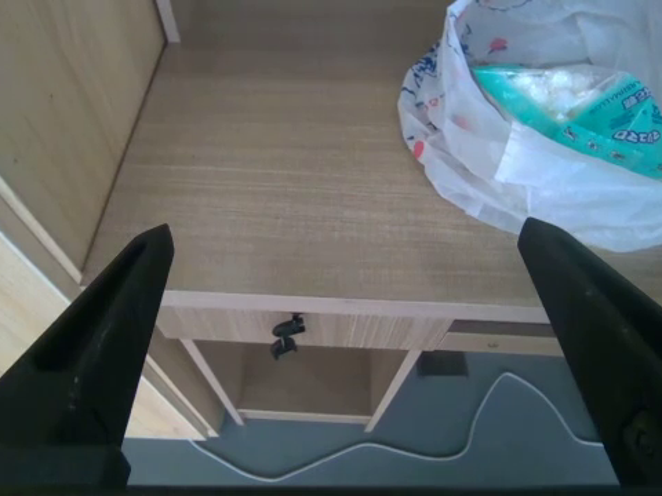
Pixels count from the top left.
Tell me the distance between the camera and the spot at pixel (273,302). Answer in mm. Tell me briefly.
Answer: It's roughly 353mm from the lens.
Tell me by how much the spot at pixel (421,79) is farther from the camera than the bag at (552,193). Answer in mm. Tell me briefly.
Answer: It's 141mm farther away.
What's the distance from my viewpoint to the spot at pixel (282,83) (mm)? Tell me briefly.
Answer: 483mm from the camera.
